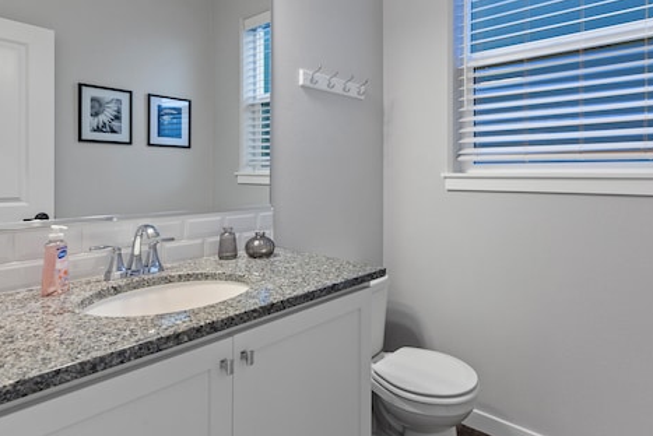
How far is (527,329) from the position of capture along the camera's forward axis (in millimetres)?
1814

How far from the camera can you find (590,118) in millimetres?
1612

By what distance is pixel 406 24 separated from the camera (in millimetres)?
2076

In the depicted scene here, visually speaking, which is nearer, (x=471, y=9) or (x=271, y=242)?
(x=271, y=242)

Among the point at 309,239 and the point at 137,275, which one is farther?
the point at 309,239

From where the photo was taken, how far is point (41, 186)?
1.17m

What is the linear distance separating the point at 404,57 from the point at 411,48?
0.20ft

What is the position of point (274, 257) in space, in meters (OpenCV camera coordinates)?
(-0.19, 0.14, 1.57)

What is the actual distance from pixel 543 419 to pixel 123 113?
79.4 inches

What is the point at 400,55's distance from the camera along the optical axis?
6.93 feet

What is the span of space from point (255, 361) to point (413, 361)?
0.92 meters

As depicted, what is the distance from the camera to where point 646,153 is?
1487 millimetres

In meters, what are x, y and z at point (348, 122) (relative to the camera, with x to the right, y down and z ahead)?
(0.11, -0.47, 2.02)

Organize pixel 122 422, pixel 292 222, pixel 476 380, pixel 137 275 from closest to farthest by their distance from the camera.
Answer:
pixel 122 422
pixel 137 275
pixel 476 380
pixel 292 222

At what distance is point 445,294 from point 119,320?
1.54 m

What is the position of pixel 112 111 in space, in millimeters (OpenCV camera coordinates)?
(-649, -330, 1293)

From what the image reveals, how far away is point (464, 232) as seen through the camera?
1.96 metres

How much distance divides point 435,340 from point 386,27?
1.66m

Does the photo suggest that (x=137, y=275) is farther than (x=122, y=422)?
Yes

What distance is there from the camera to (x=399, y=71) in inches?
83.8

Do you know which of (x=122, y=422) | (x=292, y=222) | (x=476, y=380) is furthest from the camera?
(x=292, y=222)

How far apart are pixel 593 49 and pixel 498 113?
443 millimetres

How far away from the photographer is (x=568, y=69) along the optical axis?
165 centimetres
